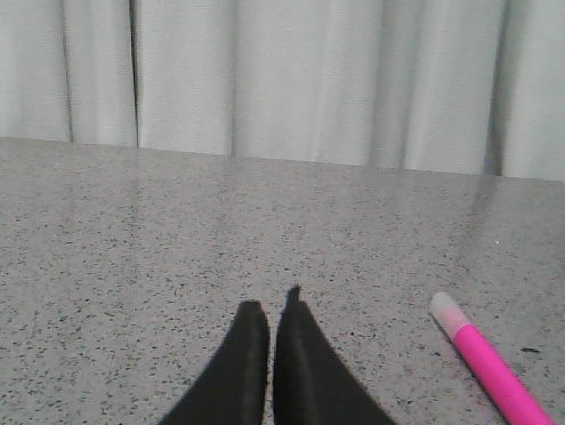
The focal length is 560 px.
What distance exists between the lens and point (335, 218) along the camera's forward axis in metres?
0.479

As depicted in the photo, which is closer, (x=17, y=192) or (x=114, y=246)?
(x=114, y=246)

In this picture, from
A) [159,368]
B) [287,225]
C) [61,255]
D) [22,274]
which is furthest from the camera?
[287,225]

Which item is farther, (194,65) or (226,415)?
(194,65)

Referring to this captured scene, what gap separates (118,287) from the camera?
13.53 inches

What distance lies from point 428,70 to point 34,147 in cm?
42.6

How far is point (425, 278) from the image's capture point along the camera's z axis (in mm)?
391

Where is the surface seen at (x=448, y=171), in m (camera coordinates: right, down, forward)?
(0.189, -0.047, 0.646)

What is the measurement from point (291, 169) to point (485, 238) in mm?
213

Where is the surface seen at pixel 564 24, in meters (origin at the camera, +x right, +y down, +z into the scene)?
(0.295, -0.197, 0.590)

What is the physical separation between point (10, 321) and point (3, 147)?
33.8cm

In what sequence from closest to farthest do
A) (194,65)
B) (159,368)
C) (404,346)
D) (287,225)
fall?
(159,368), (404,346), (287,225), (194,65)

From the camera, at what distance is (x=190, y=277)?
36.3 cm

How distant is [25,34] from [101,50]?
7.2cm

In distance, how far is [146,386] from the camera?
26.4cm

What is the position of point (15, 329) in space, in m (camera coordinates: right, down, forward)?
(-0.139, 0.060, 0.296)

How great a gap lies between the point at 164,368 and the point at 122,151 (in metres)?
0.377

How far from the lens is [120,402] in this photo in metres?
0.253

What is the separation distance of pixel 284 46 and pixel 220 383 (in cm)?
55.5

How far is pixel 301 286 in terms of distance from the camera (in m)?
0.365

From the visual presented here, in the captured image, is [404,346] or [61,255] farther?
[61,255]

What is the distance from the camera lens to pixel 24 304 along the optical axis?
0.318 m

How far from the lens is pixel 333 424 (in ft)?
0.242
